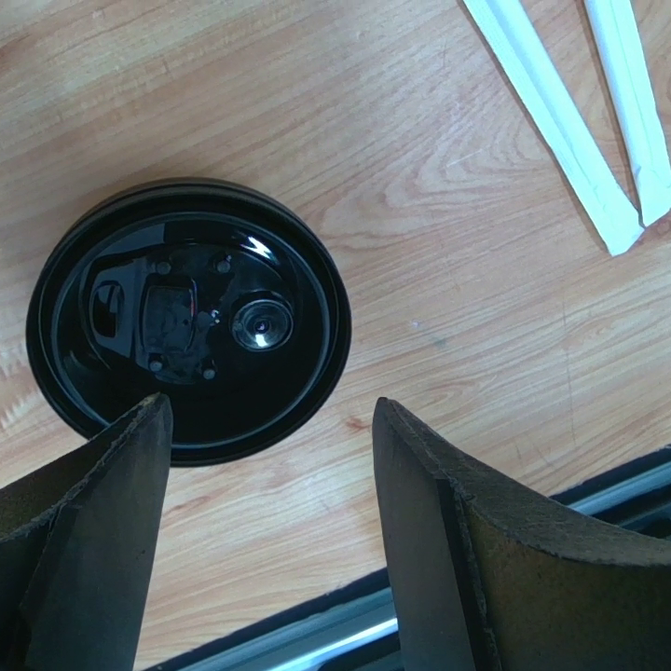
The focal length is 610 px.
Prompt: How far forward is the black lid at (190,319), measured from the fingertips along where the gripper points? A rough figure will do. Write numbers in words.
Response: four centimetres

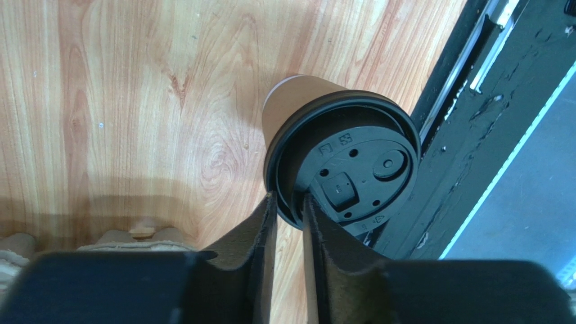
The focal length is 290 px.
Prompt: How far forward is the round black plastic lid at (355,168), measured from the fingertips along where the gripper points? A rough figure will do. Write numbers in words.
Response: one centimetre

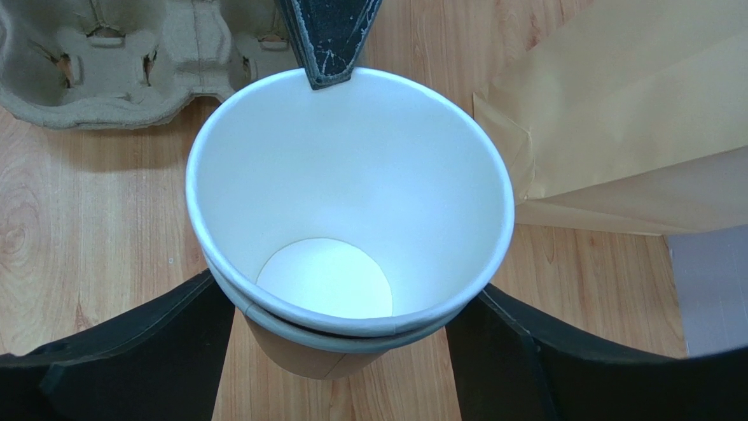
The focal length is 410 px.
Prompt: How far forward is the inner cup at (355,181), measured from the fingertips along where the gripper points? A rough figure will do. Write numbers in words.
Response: three centimetres

